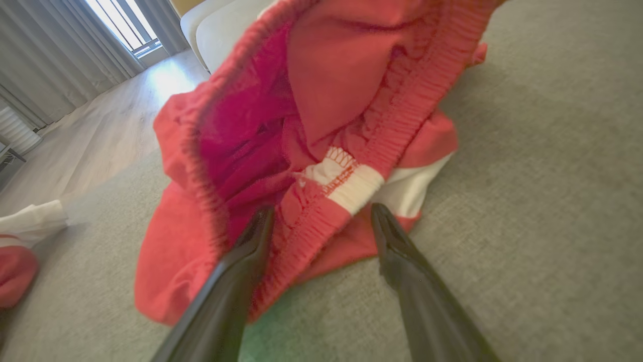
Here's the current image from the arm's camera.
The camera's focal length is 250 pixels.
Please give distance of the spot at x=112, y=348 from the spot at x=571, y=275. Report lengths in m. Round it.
0.17
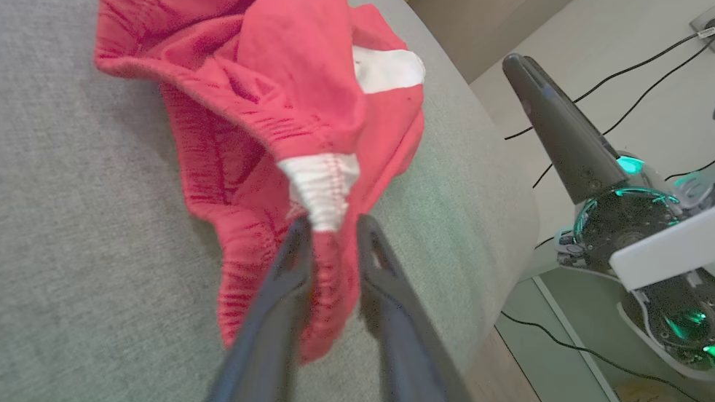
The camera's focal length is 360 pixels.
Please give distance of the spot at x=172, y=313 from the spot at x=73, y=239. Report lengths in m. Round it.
0.04
